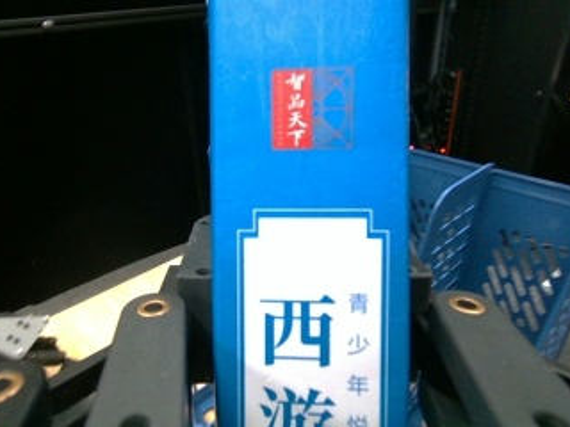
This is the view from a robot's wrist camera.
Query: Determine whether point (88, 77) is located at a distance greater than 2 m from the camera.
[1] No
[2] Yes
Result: 1
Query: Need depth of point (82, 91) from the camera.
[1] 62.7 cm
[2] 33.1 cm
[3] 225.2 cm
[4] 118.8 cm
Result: 4
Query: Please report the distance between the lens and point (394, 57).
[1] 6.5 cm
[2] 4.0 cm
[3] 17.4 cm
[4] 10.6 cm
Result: 1
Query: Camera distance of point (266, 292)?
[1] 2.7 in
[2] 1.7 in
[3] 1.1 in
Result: 1
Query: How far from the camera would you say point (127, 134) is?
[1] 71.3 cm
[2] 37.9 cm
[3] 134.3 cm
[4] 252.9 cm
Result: 3
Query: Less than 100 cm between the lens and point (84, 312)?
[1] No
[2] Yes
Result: 2
